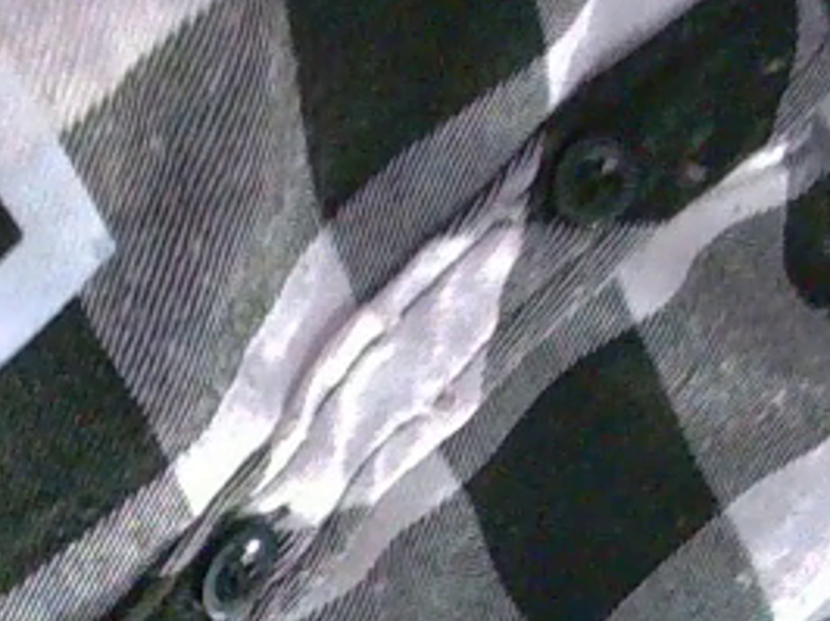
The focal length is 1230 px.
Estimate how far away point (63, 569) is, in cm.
13.1
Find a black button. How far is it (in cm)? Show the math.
Location: (244, 557)
Endpoints: (213, 617), (260, 522)
Apparent size = √((260 - 213)² + (617 - 522)²) = 106 px
True size ≈ 1.3 cm
Depth = focal length × true size / apparent size = 1230 × 1.3 / 106 = 15.1 cm
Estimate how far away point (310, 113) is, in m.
0.136
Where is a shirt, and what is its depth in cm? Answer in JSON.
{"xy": [92, 126], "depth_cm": 11.9}
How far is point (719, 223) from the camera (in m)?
0.183
